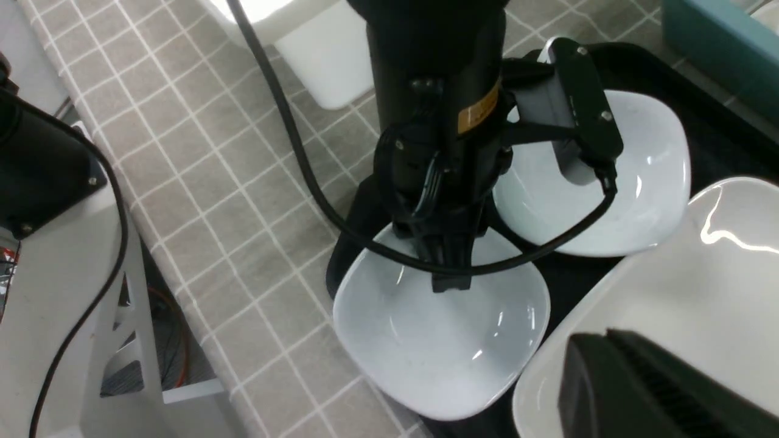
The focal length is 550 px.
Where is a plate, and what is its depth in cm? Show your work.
Location: (442, 347)
Edge pixels: (335, 330), (537, 346)
Size in pixels = √((537 − 335)² + (346 − 330)²) = 203 px
Real size ≈ 12.9 cm
Depth = focal length × real size ÷ size in pixels = 550 × 12.9 ÷ 203 = 35.0 cm
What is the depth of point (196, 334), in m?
0.422
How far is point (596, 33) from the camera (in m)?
0.447
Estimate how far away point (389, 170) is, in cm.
27.0
